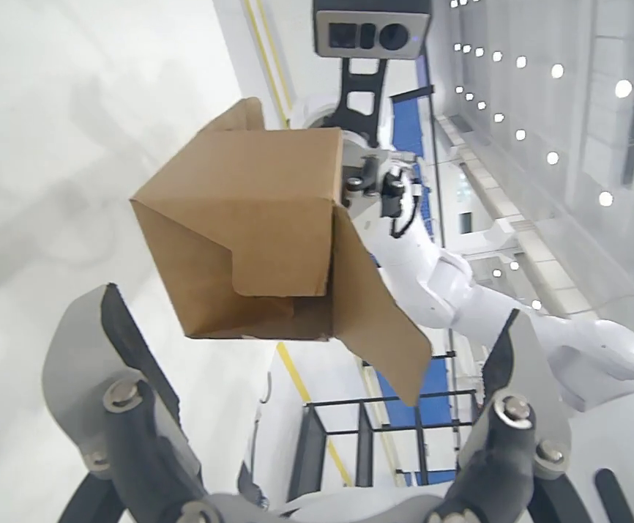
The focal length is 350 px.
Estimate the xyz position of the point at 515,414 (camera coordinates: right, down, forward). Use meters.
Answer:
(0.046, 0.035, 0.076)

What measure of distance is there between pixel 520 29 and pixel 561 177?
97.85 inches

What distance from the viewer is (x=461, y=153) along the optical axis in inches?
263.99

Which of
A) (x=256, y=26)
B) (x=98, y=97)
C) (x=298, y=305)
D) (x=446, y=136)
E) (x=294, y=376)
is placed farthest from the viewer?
(x=446, y=136)

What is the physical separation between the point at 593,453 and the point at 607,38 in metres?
5.769

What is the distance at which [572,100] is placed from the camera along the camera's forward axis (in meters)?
4.820

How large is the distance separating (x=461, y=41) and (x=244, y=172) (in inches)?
312.46

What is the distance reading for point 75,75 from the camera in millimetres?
274

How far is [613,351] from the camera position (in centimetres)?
45.6

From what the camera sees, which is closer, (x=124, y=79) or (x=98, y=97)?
(x=98, y=97)

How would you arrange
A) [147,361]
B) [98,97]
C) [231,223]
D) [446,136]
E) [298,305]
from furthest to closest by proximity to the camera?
[446,136]
[98,97]
[298,305]
[231,223]
[147,361]

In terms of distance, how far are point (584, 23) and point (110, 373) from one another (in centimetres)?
635.3

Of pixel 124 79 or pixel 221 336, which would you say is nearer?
pixel 221 336

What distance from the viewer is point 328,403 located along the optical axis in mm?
2310

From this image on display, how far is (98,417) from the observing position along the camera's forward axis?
2.78 inches

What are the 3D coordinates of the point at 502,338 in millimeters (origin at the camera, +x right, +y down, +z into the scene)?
(57, 24, 104)

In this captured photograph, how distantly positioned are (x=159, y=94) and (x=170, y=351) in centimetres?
26.7

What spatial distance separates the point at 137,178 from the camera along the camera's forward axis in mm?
326

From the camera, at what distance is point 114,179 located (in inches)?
11.76

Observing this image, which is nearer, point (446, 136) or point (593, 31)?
point (593, 31)

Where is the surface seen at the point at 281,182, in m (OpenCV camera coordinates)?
(-0.014, -0.031, 0.143)

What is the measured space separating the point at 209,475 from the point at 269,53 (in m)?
3.020

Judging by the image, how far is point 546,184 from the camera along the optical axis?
5.672m
